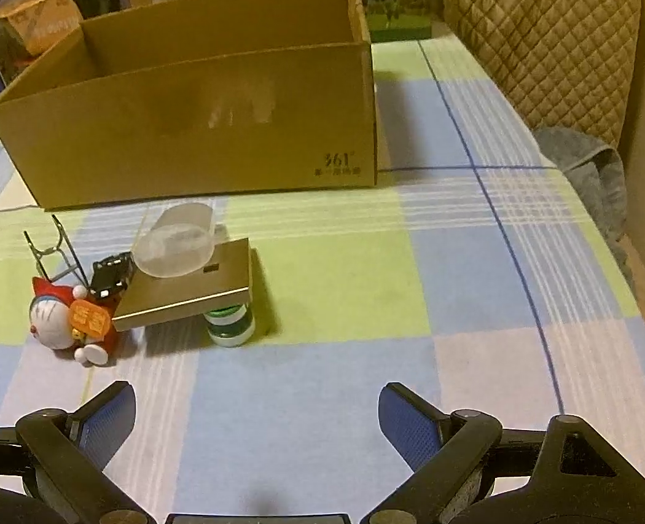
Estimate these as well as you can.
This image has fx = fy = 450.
- Can you tell me which is farther away, the quilted chair near (x=542, y=39) or the green-white bottle near (x=231, y=327)?
- the quilted chair
- From the camera's point of view, is the flat grey slab near (x=191, y=293) or the spot at (x=391, y=199) farther away?
- the spot at (x=391, y=199)
- If I'm looking through this camera, how far away is the open cardboard box near (x=198, y=125)?
- approximately 333 mm
